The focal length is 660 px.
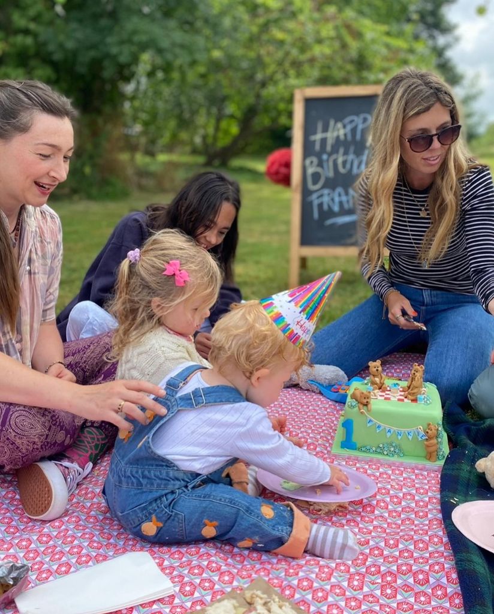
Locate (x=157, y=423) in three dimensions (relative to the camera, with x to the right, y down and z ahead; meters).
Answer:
(-0.24, 0.31, 1.75)

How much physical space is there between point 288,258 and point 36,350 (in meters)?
4.25

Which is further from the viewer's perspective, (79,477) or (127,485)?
(79,477)

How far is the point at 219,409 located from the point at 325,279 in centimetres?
57

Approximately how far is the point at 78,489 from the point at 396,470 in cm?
105

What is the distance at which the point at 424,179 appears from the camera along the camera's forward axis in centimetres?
284

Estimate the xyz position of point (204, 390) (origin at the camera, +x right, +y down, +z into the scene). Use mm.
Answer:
(-112, 221, 1749)

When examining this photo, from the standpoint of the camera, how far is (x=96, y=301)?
284 centimetres

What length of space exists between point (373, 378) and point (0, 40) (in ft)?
25.7

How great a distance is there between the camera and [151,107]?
11516 mm

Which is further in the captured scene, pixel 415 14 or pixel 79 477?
pixel 415 14

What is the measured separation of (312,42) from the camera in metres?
13.3

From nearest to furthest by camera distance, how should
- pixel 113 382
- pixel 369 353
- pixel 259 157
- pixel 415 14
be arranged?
pixel 113 382, pixel 369 353, pixel 259 157, pixel 415 14

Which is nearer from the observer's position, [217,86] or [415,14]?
[217,86]

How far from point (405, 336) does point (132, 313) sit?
159 cm

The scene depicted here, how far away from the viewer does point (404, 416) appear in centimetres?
227

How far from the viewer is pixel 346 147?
517cm

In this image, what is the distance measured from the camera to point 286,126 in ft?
52.8

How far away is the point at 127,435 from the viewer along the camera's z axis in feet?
6.04

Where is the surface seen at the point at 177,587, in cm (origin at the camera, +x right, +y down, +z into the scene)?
(-17, 68, 160)

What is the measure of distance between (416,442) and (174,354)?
91 cm

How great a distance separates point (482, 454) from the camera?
7.50ft

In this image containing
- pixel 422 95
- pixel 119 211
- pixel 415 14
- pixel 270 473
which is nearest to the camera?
pixel 270 473
